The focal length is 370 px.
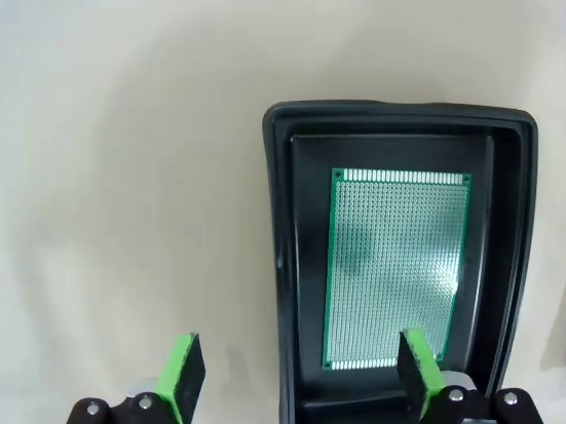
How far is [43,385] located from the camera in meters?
0.215

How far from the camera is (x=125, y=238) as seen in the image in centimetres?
19.3

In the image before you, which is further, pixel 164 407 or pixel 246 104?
pixel 246 104

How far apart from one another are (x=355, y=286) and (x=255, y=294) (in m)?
0.056

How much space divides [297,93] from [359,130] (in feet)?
0.118

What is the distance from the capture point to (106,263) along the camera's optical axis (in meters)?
0.196

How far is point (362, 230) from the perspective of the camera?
19.4cm

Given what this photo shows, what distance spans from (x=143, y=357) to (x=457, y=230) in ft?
0.674

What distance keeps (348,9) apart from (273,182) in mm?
101

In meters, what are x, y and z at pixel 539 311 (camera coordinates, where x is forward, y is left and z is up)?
(0.211, -0.182, -0.070)

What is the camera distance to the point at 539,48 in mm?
175

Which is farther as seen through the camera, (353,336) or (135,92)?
(353,336)

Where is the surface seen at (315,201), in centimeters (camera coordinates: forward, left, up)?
(19.0, -1.7, 0.5)

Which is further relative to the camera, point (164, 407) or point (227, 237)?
point (227, 237)

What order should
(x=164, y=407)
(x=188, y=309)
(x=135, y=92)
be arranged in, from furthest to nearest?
1. (x=188, y=309)
2. (x=135, y=92)
3. (x=164, y=407)

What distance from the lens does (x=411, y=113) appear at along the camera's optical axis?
0.502 feet

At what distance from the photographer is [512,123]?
0.518 feet

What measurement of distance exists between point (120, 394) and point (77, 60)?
213 millimetres

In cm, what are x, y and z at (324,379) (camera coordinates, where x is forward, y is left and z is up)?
(21.2, -2.5, -10.4)

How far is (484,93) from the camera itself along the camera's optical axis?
0.594 ft

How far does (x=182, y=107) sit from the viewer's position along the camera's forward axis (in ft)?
0.591

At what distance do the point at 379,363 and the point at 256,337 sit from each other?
0.079 metres

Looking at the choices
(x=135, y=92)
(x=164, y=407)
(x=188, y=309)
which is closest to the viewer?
(x=164, y=407)
